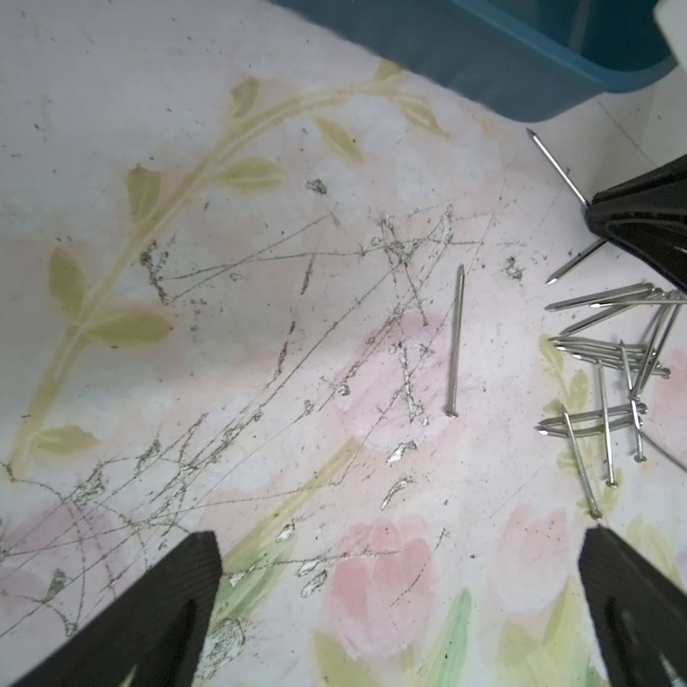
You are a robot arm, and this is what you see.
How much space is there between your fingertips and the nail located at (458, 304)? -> 0.130 meters
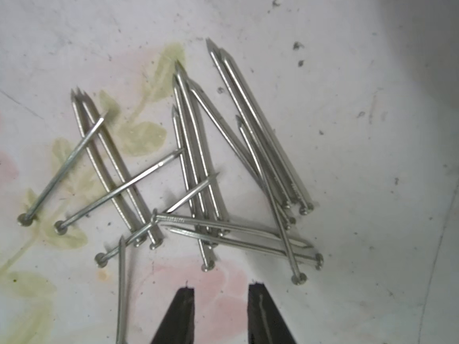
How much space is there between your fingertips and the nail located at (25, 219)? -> 0.111 meters
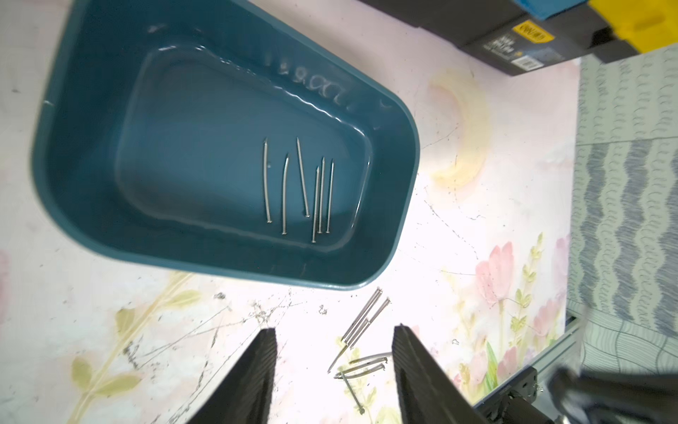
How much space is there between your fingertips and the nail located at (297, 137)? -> 0.186 meters
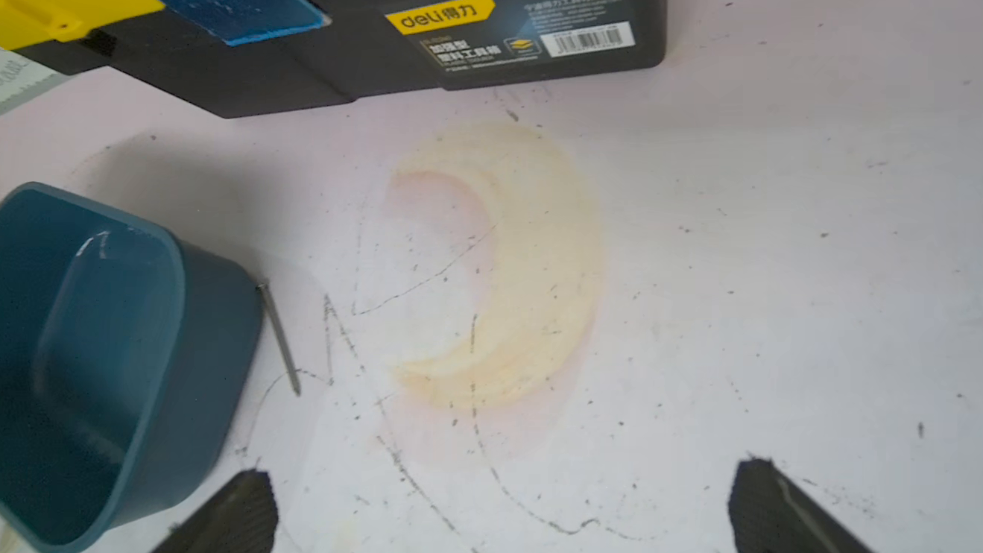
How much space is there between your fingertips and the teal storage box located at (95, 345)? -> 0.420 meters
